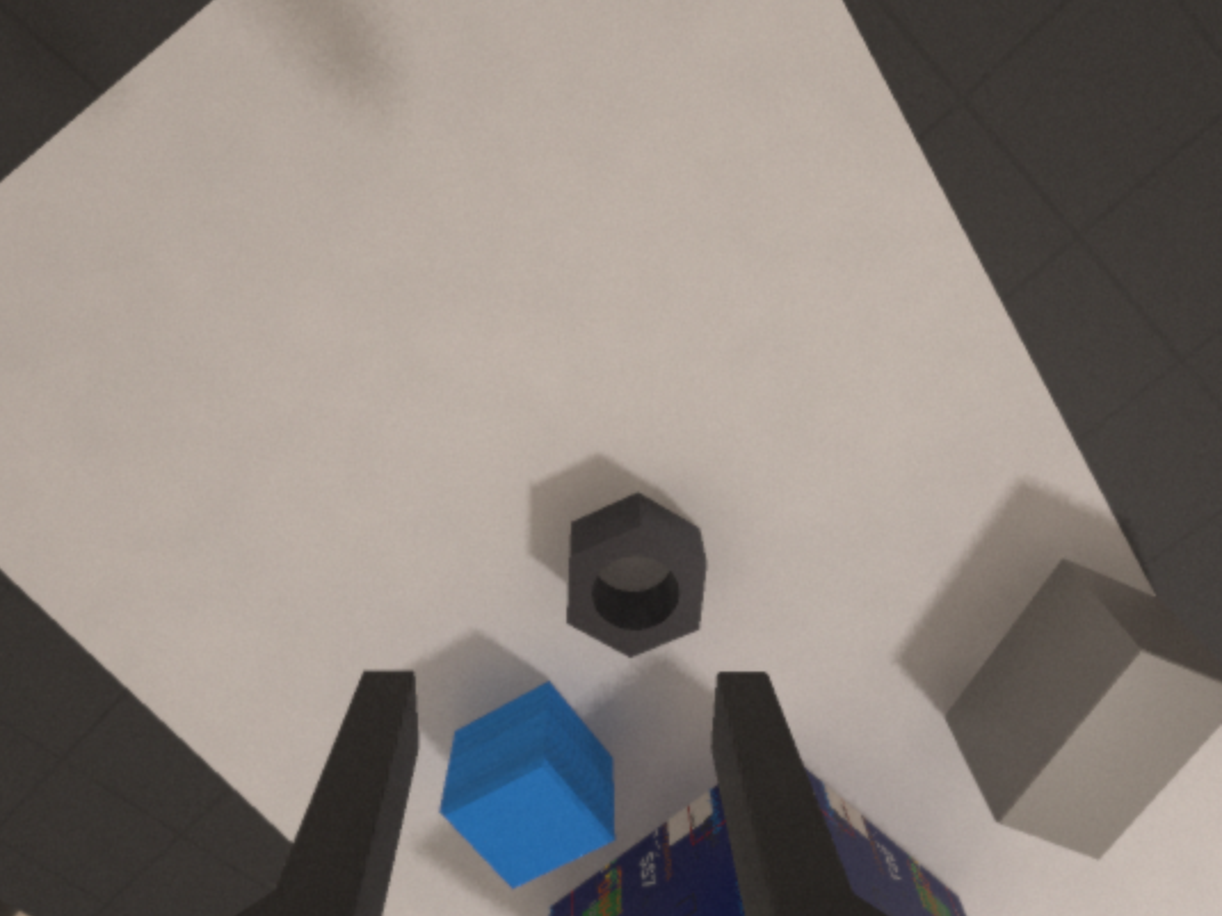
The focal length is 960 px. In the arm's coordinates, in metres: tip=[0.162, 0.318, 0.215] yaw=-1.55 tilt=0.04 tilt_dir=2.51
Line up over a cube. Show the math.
Cube: pixel (531, 786)
Spot straight below the gripper: (578, 418)
Offset right in the image ≈ -0.012 m
Offset up in the image ≈ -0.101 m
Image right, in the arm's axes = (cos(yaw), sin(yaw)) = (cos(-1.55), sin(-1.55)) = (0.021, -1.000)
Image up, in the arm's axes = (-sin(yaw), cos(yaw)) = (1.000, 0.021)
Move = offset right × image right + offset up × image up = -0.012 × (0.021, -1.000) + (-0.101) × (1.000, 0.021) = (-0.101, 0.010) m
Target = tip + move = (0.162, 0.318) + (-0.101, 0.010) = (0.061, 0.328) m
Distance to move = √((-0.101)² + 0.010²) = 0.101 m
Lined up before the move (within 0.02 m)? 0.101 ≥ 0.02, so no
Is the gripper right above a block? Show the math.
Block: pixel (1088, 709)
Spot straight below the gripper: (578, 418)
Offset right in the image ≈ 0.137 m
Offset up in the image ≈ -0.063 m
Image right, in the arm's axes = (cos(yaw), sin(yaw)) = (cos(-1.55), sin(-1.55)) = (0.021, -1.000)
Image up, in the arm's axes = (-sin(yaw), cos(yaw)) = (1.000, 0.021)
Move = offset right × image right + offset up × image up = 0.137 × (0.021, -1.000) + (-0.063) × (1.000, 0.021) = (-0.060, -0.138) m
Target = tip + move = (0.162, 0.318) + (-0.060, -0.138) = (0.102, 0.180) m
Distance to move = √((-0.060)² + (-0.138)²) = 0.150 m
Lined up (within 0.02 m)? 0.150 ≥ 0.02, so no
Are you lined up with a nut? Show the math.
Nut: pixel (642, 608)
Spot straight below the gripper: (578, 418)
Offset right in the image ≈ 0.020 m
Offset up in the image ≈ -0.057 m
Image right, in the arm's axes = (cos(yaw), sin(yaw)) = (cos(-1.55), sin(-1.55)) = (0.021, -1.000)
Image up, in the arm's axes = (-sin(yaw), cos(yaw)) = (1.000, 0.021)
Move = offset right × image right + offset up × image up = 0.020 × (0.021, -1.000) + (-0.057) × (1.000, 0.021) = (-0.057, -0.021) m
Target = tip + move = (0.162, 0.318) + (-0.057, -0.021) = (0.105, 0.297) m
Distance to move = √((-0.057)² + (-0.021)²) = 0.061 m
Lined up (within 0.02 m)? 0.061 ≥ 0.02, so no
